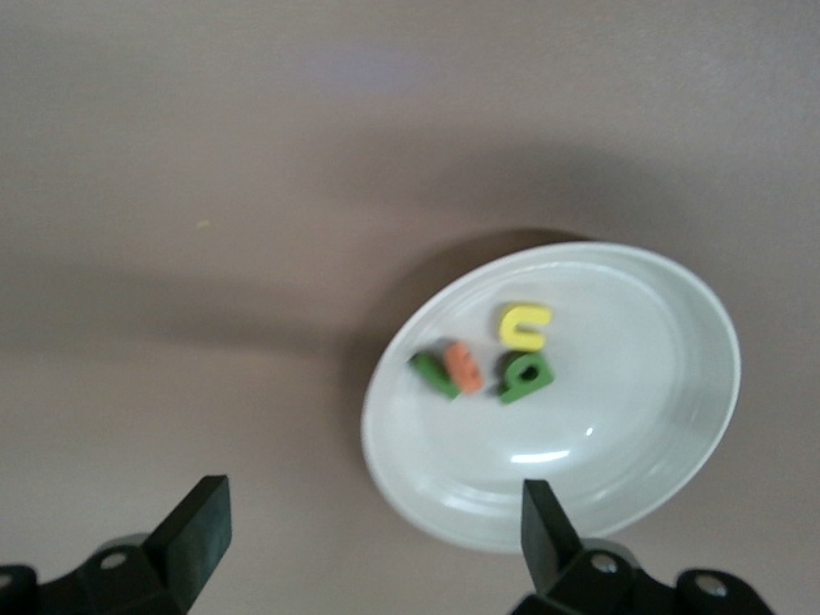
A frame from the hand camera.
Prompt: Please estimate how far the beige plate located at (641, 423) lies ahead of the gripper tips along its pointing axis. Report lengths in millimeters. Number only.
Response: 122

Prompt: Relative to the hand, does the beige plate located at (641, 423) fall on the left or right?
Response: right

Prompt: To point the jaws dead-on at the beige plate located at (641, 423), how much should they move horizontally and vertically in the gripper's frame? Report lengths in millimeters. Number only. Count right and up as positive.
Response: 145, -21

